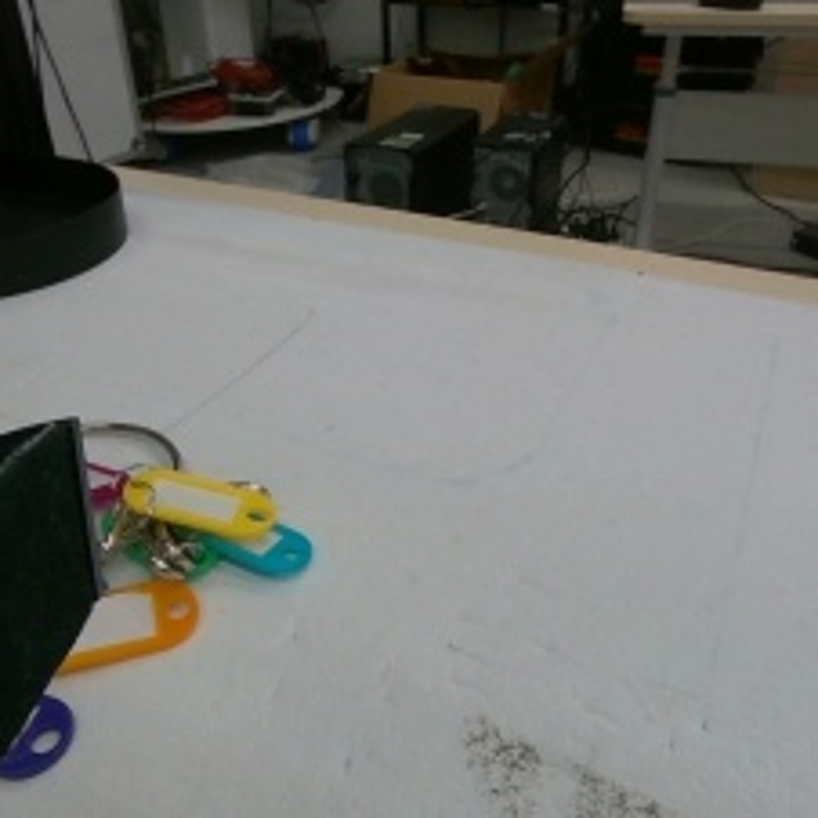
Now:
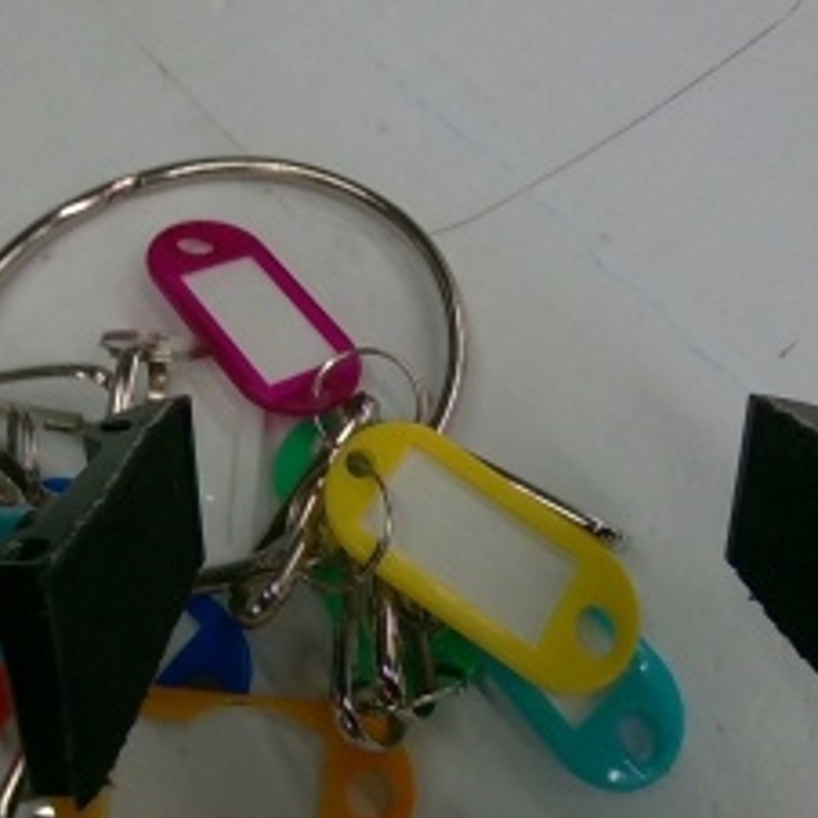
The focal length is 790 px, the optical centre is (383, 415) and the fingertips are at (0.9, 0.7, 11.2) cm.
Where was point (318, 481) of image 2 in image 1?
[121, 503]
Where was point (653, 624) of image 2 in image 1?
[284, 515]
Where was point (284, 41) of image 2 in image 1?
[61, 387]
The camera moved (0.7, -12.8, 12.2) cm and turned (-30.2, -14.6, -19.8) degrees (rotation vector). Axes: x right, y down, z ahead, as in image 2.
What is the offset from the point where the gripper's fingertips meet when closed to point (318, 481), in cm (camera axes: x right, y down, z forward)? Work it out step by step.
Same point in image 1: (121, 503)
Lens distortion: small
Corrected for the turn = (121, 503) rotated by (30.2, 14.6, 19.8) degrees = (377, 11)
Shift in y = 11 - 481 = -470 px
Pixels from centre = 11 - 415 = -404 px
Depth = (focal length * move down - pixels from centre * move ahead) / shift = (790 * (-12.8) - (-404) * 12.2) / (-470) = (-10112 - (-4928.8)) / (-470) = -5183.2 / (-470) = 11.0 cm
Right of the camera = (x - centre x) * depth / focal length = (318 - 383) * 11.0 / 790 = -0.9 cm
Down from the camera = (y - centre y) * depth / focal length = (481 - 415) * 11.0 / 790 = 0.9 cm
Offset = (right, down, depth) - fingertips = (-0.9, 0.9, 11.0) - (0.9, 0.7, 11.2) = (-1.8, 0.2, -0.2) cm
If I closed now, would that point be between the fingertips? yes
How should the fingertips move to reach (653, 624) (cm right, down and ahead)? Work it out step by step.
Same point in image 1: (284, 515)
Lens distortion: small
Corrected for the turn = (284, 515) rotated by (30.2, 14.6, 19.8) degrees = (535, 80)
Shift in y = 80 - 624 = -544 px
Pixels from centre = 80 - 415 = -335 px
Depth = (focal length * move down - pixels from centre * move ahead) / shift = (790 * (-12.8) - (-335) * 12.2) / (-544) = (-10112 - (-4087)) / (-544) = -6025 / (-544) = 11.1 cm
Right of the camera = (x - centre x) * depth / focal length = (653 - 383) * 11.1 / 790 = 3.8 cm
Down from the camera = (y - centre y) * depth / focal length = (624 - 415) * 11.1 / 790 = 2.9 cm
Offset = (right, down, depth) - fingertips = (3.8, 2.9, 11.1) - (0.9, 0.7, 11.2) = (2.9, 2.2, -0.1) cm
If I closed now, would that point be between the fingertips? no
